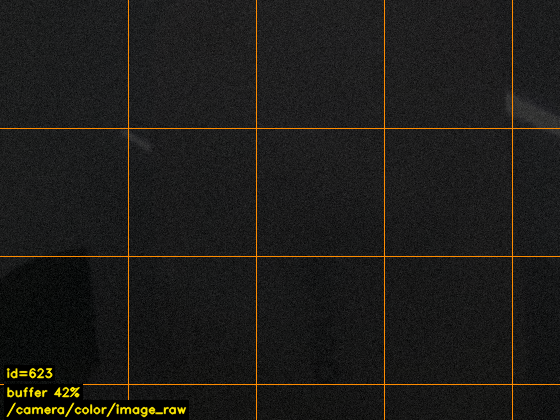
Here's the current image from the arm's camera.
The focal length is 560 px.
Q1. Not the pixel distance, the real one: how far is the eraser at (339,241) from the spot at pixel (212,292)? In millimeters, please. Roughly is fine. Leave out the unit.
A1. 25

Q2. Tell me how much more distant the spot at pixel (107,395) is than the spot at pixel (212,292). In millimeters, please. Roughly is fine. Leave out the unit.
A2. 27

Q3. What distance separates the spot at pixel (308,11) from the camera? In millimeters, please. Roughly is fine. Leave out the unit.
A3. 117

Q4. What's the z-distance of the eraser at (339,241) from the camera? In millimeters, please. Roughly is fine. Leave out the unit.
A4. 101

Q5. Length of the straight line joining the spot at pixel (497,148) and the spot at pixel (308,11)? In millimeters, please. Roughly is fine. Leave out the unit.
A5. 47

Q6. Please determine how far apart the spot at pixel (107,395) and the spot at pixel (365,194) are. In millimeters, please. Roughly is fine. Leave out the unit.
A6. 76

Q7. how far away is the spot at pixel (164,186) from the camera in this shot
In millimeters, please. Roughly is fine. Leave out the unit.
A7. 121

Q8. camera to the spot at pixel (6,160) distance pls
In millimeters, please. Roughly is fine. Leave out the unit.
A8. 138

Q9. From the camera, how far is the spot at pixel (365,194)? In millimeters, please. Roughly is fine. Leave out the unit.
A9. 109

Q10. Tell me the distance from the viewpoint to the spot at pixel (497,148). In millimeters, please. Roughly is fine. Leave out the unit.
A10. 106

